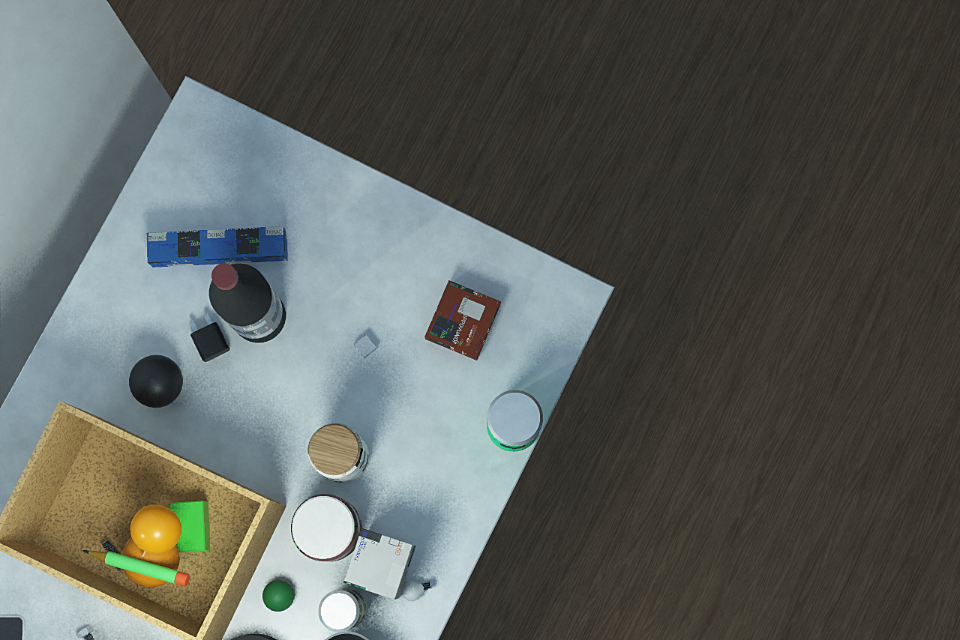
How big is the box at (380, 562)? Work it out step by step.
Actual span ≈ 7.3 cm
Endpoints: (370, 591), (389, 537)
Span in pixels = √((389 - 370)² + (591 - 537)²) = 57 px
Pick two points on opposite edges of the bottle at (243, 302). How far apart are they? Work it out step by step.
Actual span ≈ 7.3 cm
Endpoints: (225, 321), (266, 280)
Span in pixels = √((266 - 225)² + (321 - 280)²) = 58 px
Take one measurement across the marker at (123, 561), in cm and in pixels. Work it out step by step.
Actual span ≈ 14.9 cm
Endpoints: (82, 550), (188, 580)
Span in pixels = √((188 - 82)² + (580 - 550)²) = 110 px
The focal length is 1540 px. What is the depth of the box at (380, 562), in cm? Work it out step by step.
Depth = focal length × actual span / span in pixels = 1540 × 7.3 / 57 = 197.2 cm
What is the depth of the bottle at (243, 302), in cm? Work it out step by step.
Depth = focal length × actual span / span in pixels = 1540 × 7.3 / 58 = 193.8 cm
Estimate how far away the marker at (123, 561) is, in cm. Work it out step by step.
Depth = focal length × actual span / span in pixels = 1540 × 14.9 / 110 = 208.6 cm
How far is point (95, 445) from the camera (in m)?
2.126
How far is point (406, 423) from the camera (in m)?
2.134
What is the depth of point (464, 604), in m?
2.687
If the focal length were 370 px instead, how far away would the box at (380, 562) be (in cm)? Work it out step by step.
Depth = focal length × actual span / span in pixels = 370 × 7.3 / 57 = 47.4 cm
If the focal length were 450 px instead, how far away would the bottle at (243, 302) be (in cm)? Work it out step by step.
Depth = focal length × actual span / span in pixels = 450 × 7.3 / 58 = 56.6 cm
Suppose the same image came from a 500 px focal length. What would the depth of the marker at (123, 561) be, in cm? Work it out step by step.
Depth = focal length × actual span / span in pixels = 500 × 14.9 / 110 = 67.7 cm
